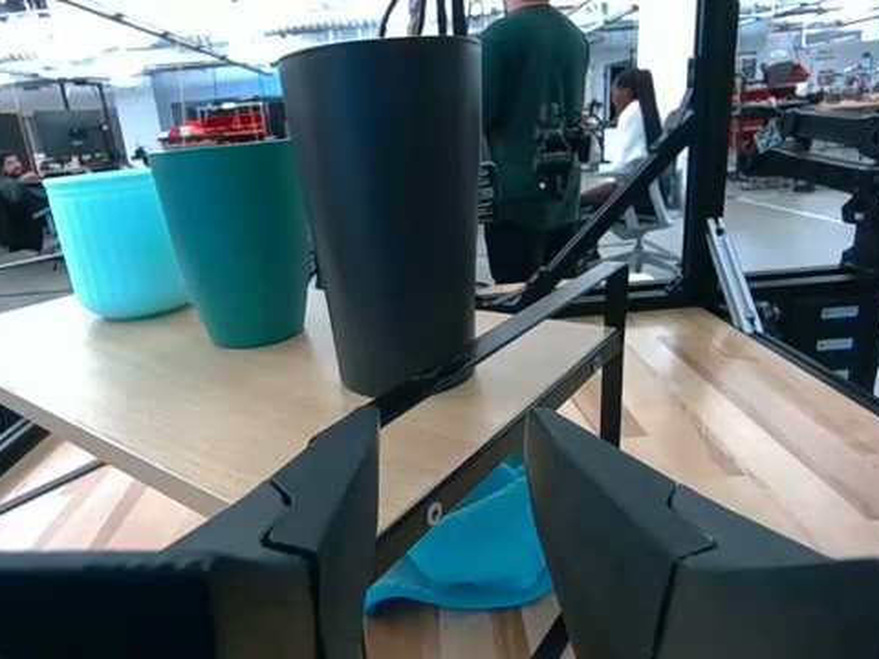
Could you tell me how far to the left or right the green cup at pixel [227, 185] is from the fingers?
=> 96 millimeters left
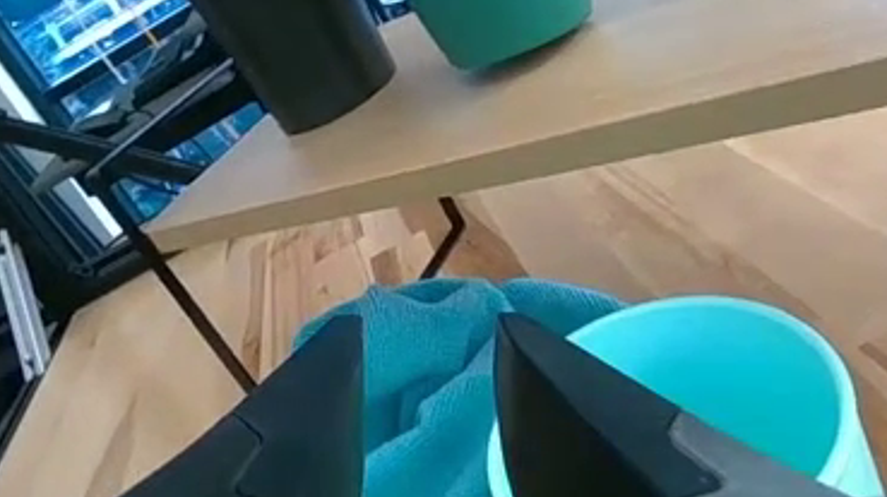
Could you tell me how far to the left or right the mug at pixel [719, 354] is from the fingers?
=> 90 millimeters right
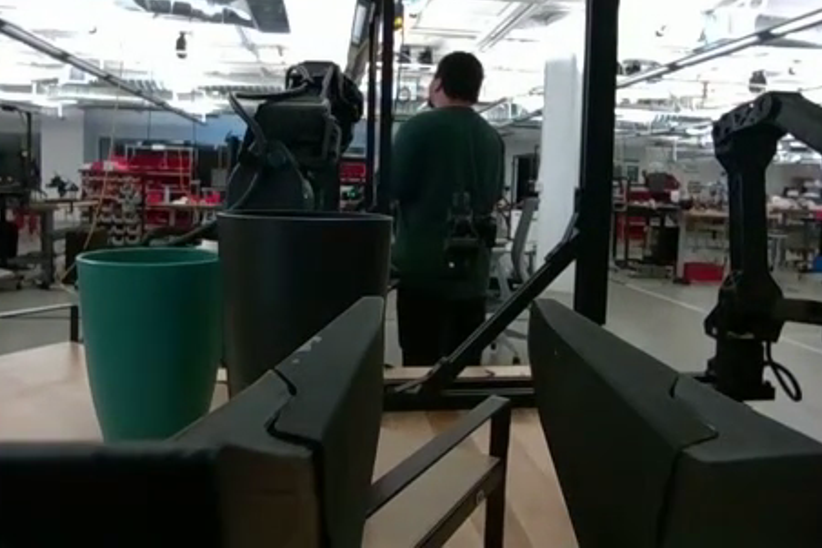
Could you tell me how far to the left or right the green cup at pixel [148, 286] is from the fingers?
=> 144 millimeters left
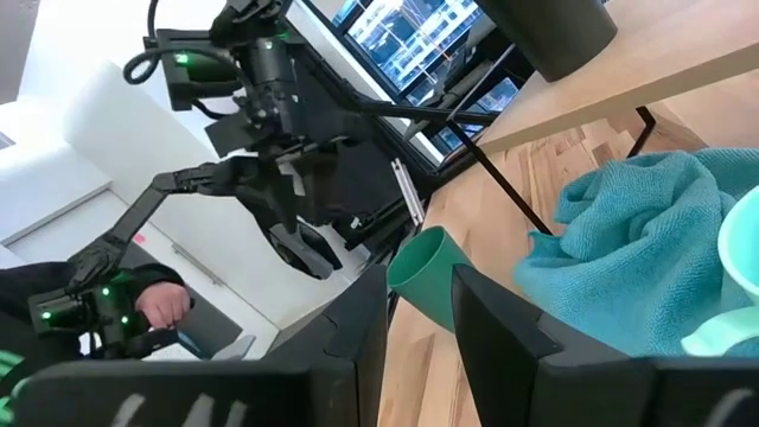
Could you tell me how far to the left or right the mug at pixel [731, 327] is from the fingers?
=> 131 millimeters right
